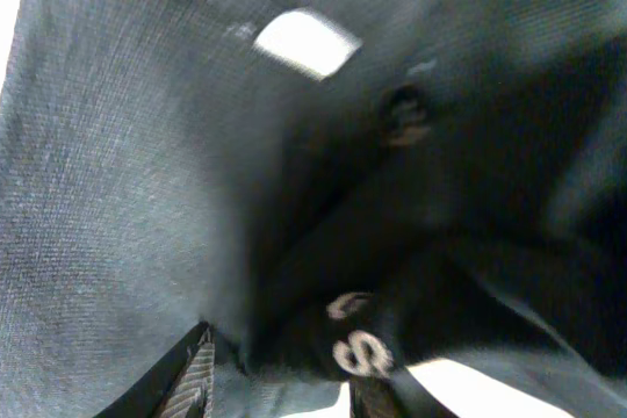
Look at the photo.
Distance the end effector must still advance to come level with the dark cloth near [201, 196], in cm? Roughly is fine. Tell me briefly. Still 2cm.
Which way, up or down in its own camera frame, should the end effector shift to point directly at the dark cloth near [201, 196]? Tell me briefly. Up, as the camera sees it.
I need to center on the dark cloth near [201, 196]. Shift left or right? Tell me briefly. From what I can see, left.
